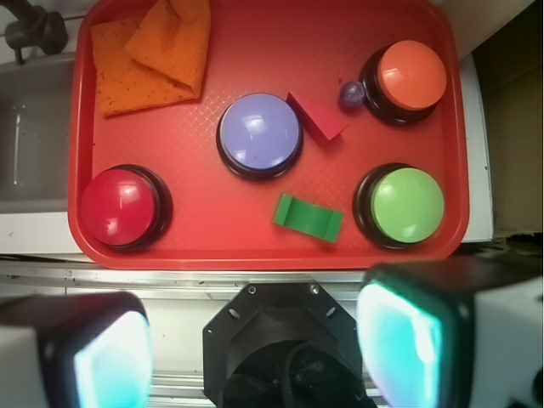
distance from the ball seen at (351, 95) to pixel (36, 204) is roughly 37.5 cm
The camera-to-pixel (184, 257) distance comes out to 28.7 cm.
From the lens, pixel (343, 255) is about 28.6 cm away.
